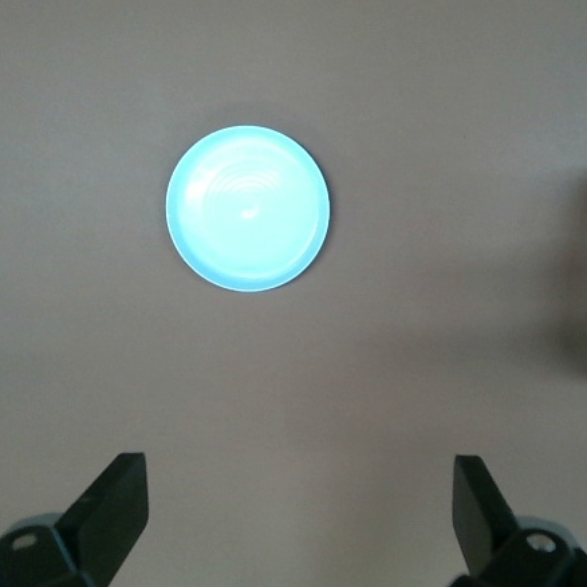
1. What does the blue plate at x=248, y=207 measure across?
18.6 centimetres.
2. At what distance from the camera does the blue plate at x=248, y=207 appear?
59.8 centimetres.
